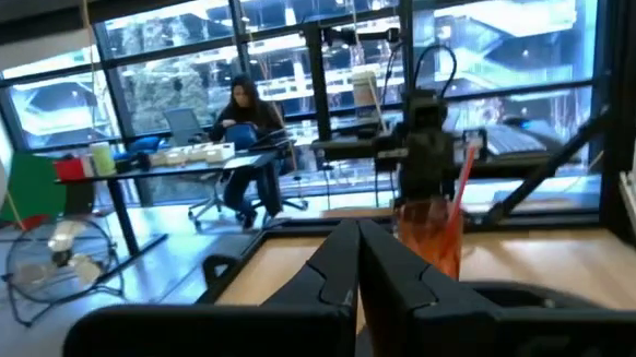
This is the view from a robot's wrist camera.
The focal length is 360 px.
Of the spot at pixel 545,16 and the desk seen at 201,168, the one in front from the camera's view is the desk seen at 201,168.
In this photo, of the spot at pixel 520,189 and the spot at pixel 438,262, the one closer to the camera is the spot at pixel 438,262.
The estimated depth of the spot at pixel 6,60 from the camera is 4.0 meters.
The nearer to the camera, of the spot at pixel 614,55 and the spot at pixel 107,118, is the spot at pixel 614,55.
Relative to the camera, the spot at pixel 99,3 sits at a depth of 3.7 meters.
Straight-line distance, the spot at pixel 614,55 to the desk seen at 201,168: 2.1 meters.
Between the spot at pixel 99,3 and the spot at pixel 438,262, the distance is 4.4 meters.
